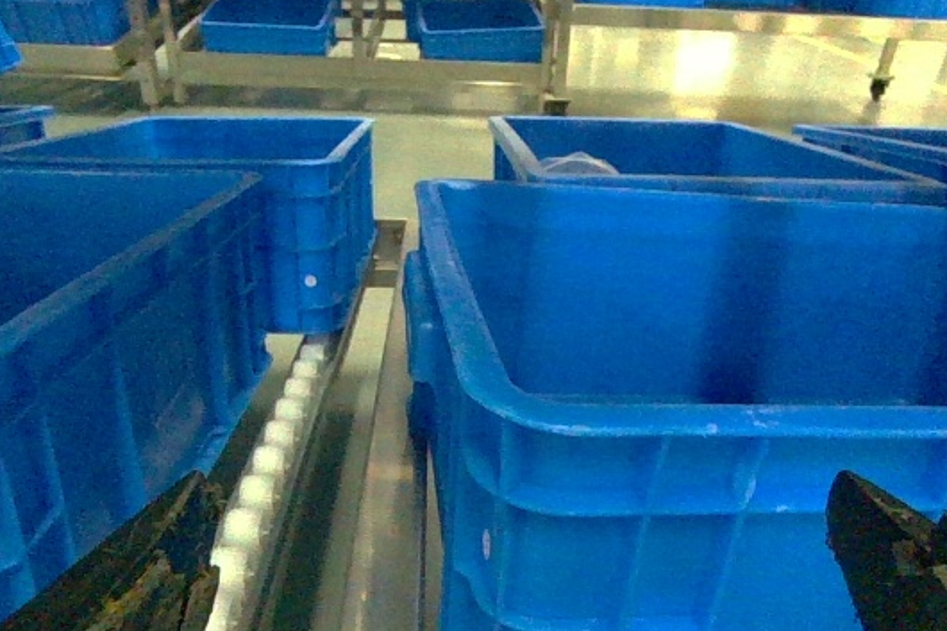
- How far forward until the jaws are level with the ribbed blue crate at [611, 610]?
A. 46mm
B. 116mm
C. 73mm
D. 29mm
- C. 73mm
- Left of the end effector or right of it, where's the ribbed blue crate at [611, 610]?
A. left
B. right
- B. right
